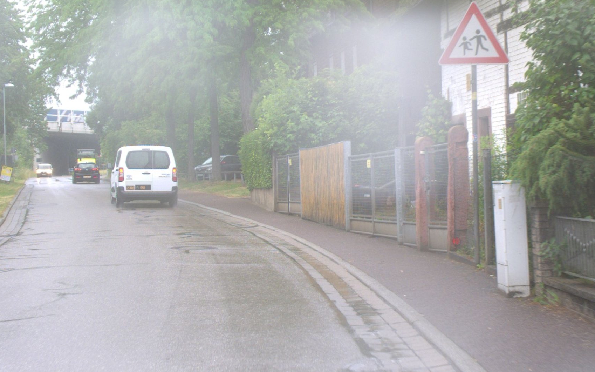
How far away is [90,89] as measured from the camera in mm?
70810

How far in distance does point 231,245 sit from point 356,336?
9424 mm

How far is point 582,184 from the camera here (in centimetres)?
1029

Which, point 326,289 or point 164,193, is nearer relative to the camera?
point 326,289

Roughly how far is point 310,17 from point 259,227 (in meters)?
14.9

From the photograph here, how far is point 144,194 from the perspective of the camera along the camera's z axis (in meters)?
34.0

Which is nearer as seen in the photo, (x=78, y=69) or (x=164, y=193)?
(x=164, y=193)

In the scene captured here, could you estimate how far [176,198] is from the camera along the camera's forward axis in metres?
34.7

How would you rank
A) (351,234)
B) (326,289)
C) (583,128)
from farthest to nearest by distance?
(351,234) → (326,289) → (583,128)

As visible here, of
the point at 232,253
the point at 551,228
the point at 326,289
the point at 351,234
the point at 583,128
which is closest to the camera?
the point at 583,128

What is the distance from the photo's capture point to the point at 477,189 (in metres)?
16.0

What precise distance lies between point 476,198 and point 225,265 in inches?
136

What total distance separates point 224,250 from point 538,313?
853 cm

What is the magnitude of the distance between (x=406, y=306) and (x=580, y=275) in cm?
177

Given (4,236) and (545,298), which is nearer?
(545,298)

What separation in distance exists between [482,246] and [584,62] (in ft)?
12.2

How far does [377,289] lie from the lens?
13194 mm

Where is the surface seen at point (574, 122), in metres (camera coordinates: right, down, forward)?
(2.70, -0.61, 11.74)

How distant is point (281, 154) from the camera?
30416 mm

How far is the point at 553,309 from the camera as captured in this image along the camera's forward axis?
34.6 ft

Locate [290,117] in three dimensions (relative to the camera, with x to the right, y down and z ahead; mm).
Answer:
(-185, -1716, 30462)

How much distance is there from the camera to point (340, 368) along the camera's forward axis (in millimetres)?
8336

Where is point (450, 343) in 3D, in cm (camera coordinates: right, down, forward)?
(116, 119, 920)
